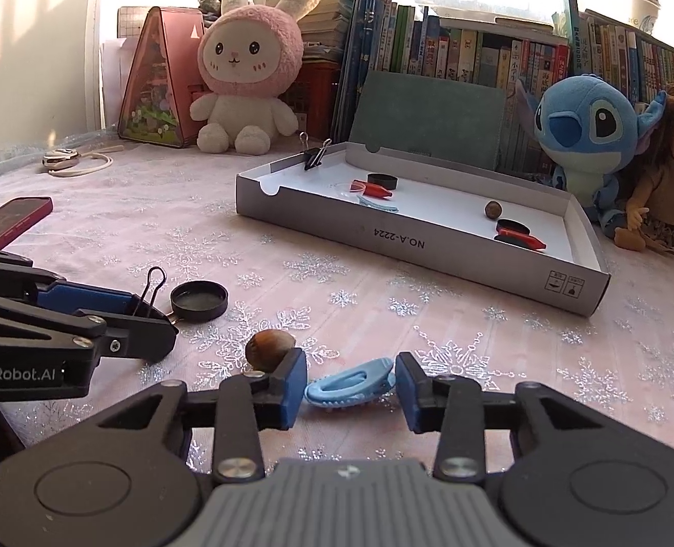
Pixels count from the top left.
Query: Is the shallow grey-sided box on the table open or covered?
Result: The box is open, with its white inside and the small items in it visible.
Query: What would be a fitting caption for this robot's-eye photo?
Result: A robot gripper reaches for a small clip on a snowflake-patterned tablecloth while plush toys look on.
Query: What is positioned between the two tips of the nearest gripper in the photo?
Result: A light blue hair clip is between the gripper's tips.
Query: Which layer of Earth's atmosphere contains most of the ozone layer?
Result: Most of the ozone layer is in the stratosphere.
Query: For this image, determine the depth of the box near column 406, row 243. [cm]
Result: ~26.5 centimeters
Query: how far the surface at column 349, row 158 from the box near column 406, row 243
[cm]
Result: ~26.7 centimeters
